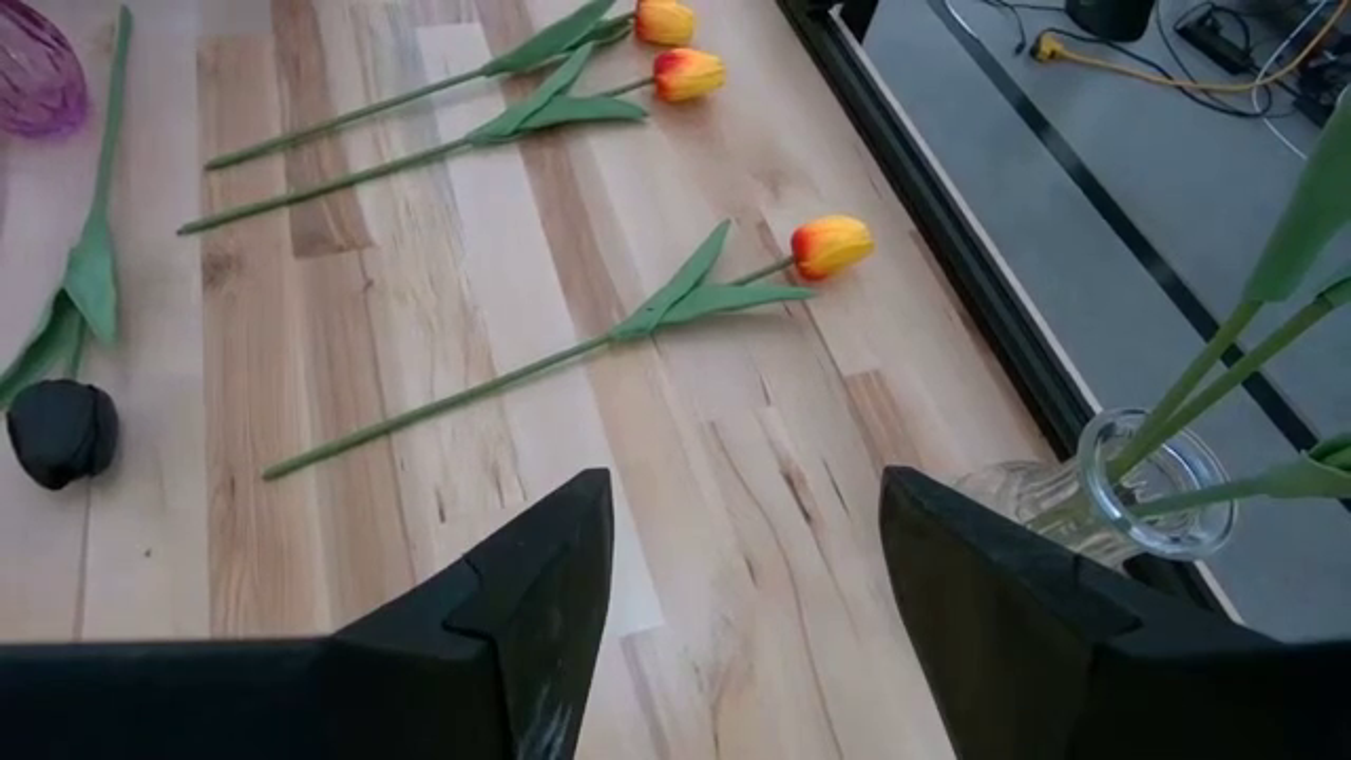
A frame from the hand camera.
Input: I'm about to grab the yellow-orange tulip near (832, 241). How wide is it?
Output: 2.9 cm.
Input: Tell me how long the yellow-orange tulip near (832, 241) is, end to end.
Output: 4.4 cm.
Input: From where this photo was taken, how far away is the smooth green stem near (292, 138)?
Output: 39.7 cm.
